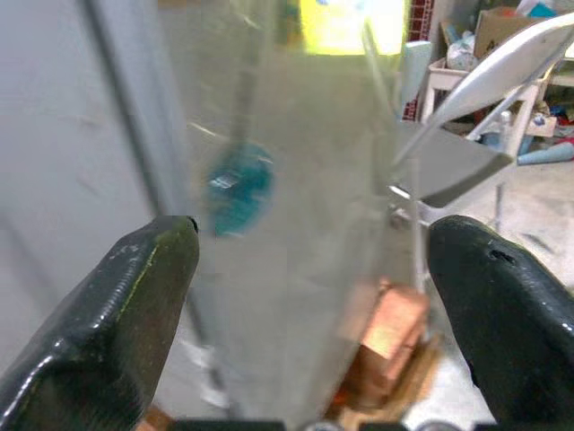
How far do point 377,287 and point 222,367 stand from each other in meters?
0.560

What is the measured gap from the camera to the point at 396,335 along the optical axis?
806 mm

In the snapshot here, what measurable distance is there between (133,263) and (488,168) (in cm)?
103.6

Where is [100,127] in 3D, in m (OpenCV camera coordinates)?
(-0.116, -0.054, 0.226)

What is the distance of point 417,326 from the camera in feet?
2.716

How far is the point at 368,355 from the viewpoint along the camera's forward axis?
77.7 cm

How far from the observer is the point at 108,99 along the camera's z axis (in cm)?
20.8

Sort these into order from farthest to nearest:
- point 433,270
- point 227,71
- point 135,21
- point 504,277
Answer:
point 227,71, point 135,21, point 433,270, point 504,277

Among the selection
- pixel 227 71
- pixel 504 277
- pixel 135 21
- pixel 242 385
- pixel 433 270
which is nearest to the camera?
pixel 504 277

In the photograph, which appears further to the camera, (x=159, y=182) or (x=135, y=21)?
(x=159, y=182)

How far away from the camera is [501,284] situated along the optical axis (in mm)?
70

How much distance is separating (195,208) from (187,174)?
0.025 metres

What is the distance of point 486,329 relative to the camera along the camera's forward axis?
75 millimetres

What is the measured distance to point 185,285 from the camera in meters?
0.093

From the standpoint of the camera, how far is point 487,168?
0.941 m

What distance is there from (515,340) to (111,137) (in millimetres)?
231

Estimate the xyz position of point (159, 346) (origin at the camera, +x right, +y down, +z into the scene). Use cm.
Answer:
(-2.7, 2.7, 7.6)

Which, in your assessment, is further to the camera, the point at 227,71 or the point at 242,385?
the point at 242,385

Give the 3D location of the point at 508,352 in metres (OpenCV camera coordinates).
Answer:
(0.041, 0.026, 0.068)

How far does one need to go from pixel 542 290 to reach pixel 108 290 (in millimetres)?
75

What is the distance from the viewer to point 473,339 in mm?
80

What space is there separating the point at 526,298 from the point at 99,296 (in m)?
0.074

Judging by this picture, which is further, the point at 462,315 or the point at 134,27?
the point at 134,27
